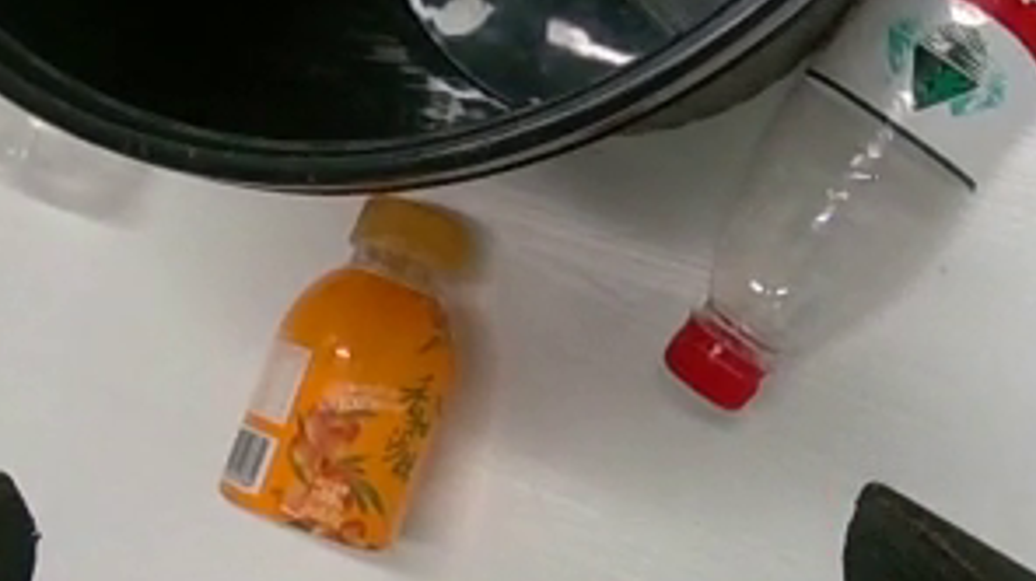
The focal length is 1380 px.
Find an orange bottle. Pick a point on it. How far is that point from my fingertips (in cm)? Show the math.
Where the fingertips would meet: at (432, 499), depth ≈ 14.9 cm
Orange bottle: at (330, 449), depth ≈ 44.9 cm
Ahead = object depth - fingertip depth = 44.9 - 14.9 = 30.0 cm
Right of the fingertips ≈ -4.6 cm
Down from the fingertips ≈ 1.7 cm
Distance = √(ahead² + right² + down²) = √(30.0² + (-4.6)² + 1.7²) = 30.4 cm
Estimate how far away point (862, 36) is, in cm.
40.4
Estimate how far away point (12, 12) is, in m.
0.258
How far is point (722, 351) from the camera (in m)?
0.439
